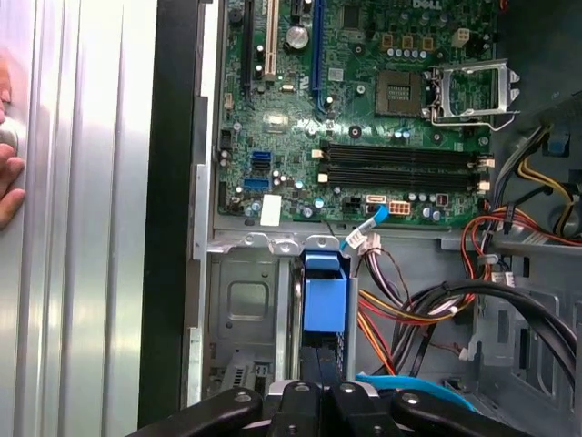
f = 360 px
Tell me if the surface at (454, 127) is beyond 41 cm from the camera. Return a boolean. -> False
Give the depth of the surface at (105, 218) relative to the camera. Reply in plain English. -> The photo places the surface at (105, 218) at a depth of 33.1 cm.
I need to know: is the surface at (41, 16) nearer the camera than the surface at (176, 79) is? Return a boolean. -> False
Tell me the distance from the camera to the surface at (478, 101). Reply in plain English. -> The estimated depth of the surface at (478, 101) from the camera is 32.4 cm.
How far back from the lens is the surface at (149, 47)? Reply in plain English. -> The surface at (149, 47) is at a depth of 33.1 cm.
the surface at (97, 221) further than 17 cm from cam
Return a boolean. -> True
